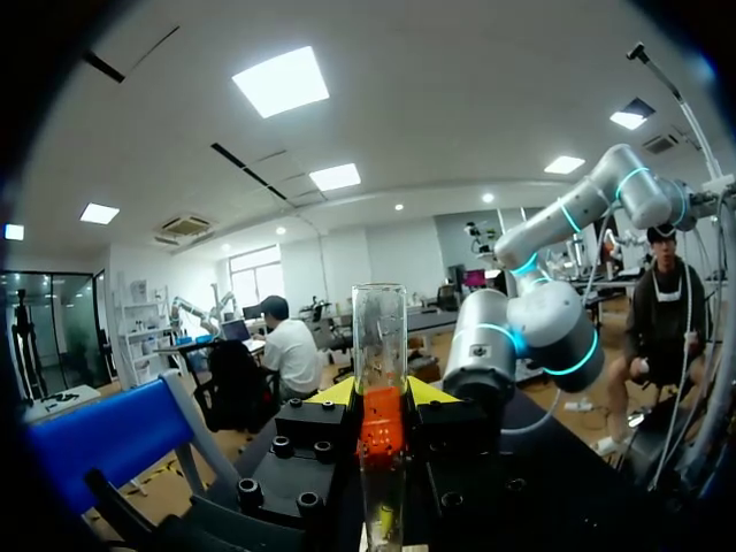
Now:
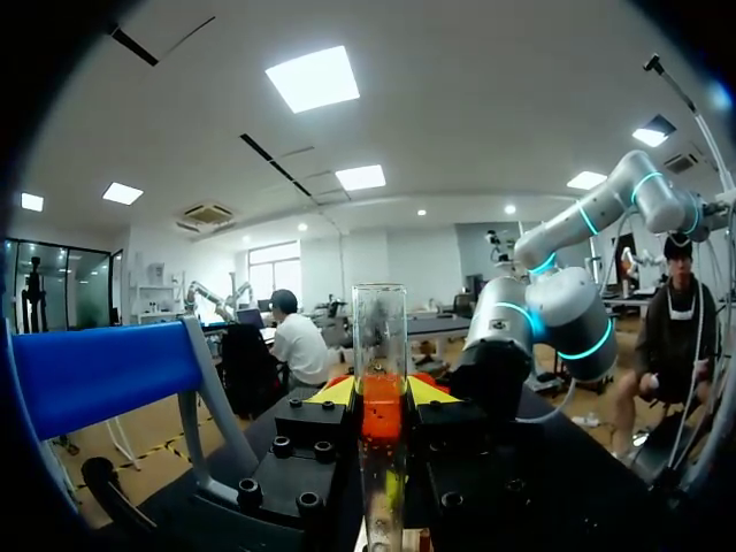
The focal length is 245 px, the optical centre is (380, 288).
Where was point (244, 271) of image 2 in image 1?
[226, 280]
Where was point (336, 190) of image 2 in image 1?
[311, 191]
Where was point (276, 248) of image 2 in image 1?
[256, 254]
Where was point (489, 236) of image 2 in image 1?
[468, 228]
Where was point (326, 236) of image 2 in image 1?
[305, 237]
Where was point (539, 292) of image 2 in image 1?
[522, 307]
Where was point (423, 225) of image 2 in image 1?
[402, 220]
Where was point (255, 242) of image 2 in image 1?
[235, 249]
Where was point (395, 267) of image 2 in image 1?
[376, 264]
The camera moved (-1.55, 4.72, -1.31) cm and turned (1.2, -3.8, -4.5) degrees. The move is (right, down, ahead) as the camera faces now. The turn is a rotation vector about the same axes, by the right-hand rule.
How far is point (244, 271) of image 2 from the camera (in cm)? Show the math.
Same point in image 1: (226, 280)
Lens distortion: too large to triangulate
Depth by eye ≈ 541.3 cm
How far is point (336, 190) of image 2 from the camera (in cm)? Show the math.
Same point in image 1: (311, 191)
Lens distortion: too large to triangulate
Depth by eye ≈ 340.6 cm
